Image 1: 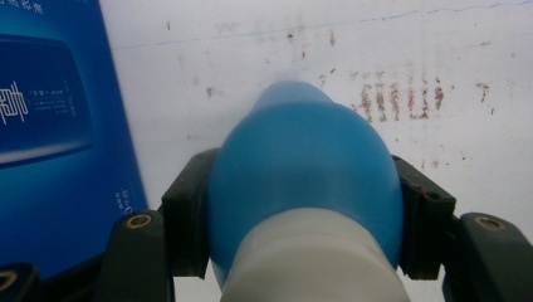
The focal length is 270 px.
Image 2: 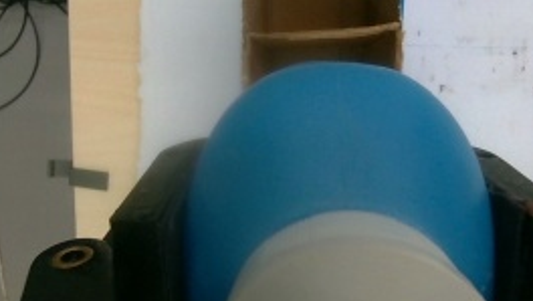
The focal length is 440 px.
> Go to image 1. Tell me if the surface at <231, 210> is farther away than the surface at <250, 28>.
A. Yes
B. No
B
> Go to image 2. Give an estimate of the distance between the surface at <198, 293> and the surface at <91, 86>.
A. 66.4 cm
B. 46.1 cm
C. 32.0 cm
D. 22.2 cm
B
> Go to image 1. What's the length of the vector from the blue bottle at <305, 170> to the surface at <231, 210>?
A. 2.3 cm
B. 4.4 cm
A
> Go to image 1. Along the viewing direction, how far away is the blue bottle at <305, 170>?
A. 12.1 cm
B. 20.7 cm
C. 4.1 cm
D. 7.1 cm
D
